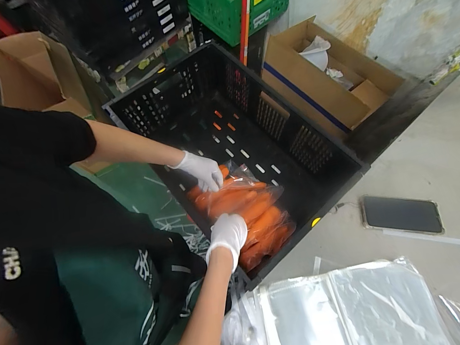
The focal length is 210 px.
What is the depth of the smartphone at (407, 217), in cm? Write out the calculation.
Edge pixels: (361, 211), (440, 218)
True size parallel to the image plane: about 18.3 cm
Size in the image = sqrt((440 - 361)^2 + (218 - 211)^2) = 79 px
Depth = focal length * true size / size in the image = 210 * 18.3 / 79 = 48.6 cm
